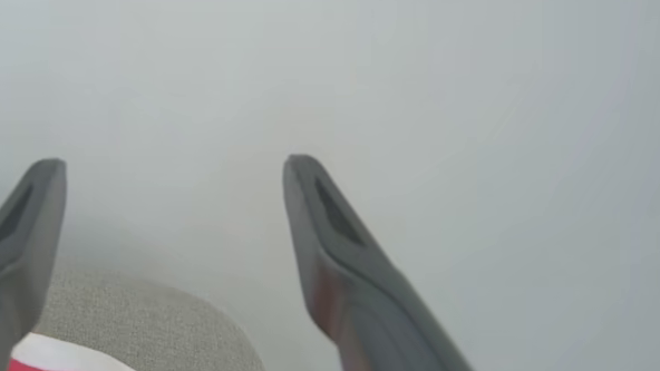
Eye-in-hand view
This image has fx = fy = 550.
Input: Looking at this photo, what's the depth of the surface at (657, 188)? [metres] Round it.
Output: 0.59 metres.
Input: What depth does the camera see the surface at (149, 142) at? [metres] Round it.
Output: 0.42 metres.
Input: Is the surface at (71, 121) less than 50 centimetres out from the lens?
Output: Yes.
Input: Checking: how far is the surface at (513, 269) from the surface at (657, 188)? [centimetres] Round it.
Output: 15 centimetres.
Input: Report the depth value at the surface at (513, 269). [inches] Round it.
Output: 24 inches.
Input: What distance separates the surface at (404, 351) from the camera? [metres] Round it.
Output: 0.08 metres.
